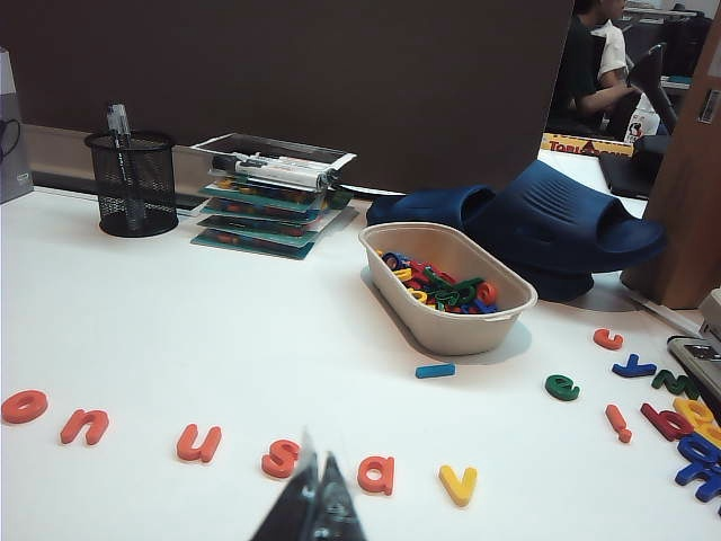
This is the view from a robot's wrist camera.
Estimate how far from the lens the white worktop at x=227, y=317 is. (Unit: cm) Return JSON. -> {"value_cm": 44.1}
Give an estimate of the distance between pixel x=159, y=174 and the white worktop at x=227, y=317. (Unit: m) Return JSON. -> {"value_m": 0.226}
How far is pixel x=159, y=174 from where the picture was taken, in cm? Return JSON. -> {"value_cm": 57.2}
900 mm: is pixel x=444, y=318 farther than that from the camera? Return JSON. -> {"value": false}
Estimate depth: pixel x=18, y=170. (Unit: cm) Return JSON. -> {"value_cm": 64.3}
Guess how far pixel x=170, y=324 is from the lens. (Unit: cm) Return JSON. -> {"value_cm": 42.5}
